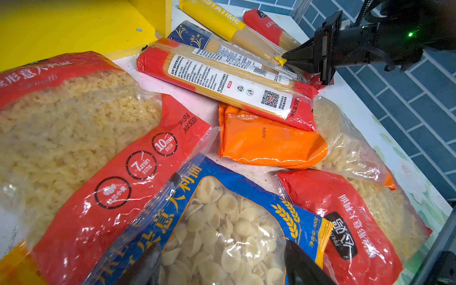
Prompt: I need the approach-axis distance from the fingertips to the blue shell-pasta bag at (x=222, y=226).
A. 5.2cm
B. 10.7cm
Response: A

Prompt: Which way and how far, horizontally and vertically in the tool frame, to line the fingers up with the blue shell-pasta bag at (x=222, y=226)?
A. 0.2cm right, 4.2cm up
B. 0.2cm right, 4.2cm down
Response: B

